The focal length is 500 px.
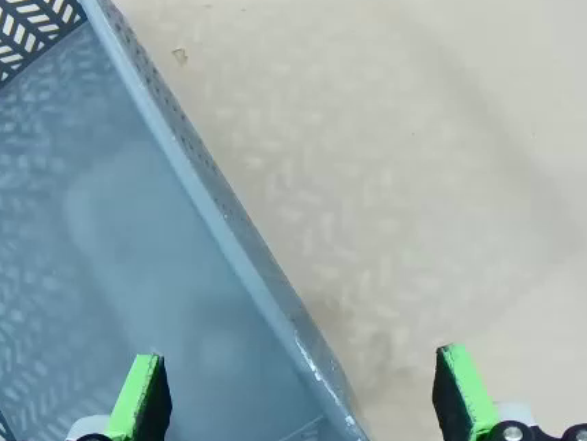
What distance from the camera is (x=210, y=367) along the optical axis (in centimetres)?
24.5

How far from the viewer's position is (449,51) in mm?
257

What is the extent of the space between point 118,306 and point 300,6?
0.657 ft

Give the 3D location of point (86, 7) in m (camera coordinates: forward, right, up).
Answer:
(0.146, -0.070, 0.071)

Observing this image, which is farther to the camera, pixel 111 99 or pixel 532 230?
pixel 111 99

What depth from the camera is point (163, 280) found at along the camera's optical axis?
0.25 m

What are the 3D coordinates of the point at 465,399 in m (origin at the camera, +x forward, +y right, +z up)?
(0.102, 0.039, -0.040)

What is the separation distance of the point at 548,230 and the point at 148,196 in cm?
21.6

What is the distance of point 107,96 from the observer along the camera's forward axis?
274 millimetres

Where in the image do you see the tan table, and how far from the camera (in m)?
[470,117], 0.251 m

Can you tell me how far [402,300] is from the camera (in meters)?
0.24

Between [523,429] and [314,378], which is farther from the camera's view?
[314,378]

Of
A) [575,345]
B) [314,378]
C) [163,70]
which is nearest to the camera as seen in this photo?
[314,378]

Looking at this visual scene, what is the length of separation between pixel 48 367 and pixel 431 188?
0.24m

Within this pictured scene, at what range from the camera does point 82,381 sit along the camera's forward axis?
25.4 centimetres

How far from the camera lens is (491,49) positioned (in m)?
0.25

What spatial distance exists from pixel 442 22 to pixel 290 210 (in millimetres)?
139

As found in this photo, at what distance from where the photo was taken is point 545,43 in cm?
25.0
